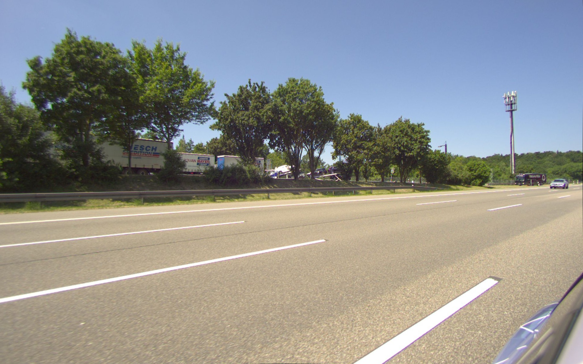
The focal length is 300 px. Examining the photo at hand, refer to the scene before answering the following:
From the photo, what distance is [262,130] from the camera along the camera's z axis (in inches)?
1172

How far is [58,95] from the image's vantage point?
18764 mm

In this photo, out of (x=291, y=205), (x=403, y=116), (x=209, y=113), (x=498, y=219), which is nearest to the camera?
(x=498, y=219)

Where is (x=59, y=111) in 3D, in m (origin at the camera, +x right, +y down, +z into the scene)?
(-15.07, -4.25, 19.92)

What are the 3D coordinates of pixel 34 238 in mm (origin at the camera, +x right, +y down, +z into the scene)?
(-5935, 1352, 7063)

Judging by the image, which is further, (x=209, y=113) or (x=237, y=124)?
(x=237, y=124)

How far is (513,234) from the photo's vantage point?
27.0 ft

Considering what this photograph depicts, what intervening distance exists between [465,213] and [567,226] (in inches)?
149

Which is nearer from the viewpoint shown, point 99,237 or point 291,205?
point 99,237

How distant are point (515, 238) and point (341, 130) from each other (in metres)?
29.2

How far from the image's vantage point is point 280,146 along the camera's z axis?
3615cm

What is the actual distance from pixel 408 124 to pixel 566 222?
36.8 meters

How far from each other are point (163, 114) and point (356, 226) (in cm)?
2013

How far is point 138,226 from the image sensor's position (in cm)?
882

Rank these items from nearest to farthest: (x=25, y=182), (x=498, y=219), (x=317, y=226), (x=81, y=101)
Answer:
(x=317, y=226)
(x=498, y=219)
(x=25, y=182)
(x=81, y=101)

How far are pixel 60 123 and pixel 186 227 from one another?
654 inches

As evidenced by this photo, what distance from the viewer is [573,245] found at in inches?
268

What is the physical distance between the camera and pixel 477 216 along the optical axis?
39.0ft

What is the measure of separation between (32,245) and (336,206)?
12156 mm

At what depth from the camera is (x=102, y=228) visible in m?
8.51

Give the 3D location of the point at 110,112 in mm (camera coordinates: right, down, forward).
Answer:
(-15156, -5410, 25752)

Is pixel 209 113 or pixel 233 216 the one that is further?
pixel 209 113

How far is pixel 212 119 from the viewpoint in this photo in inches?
1157
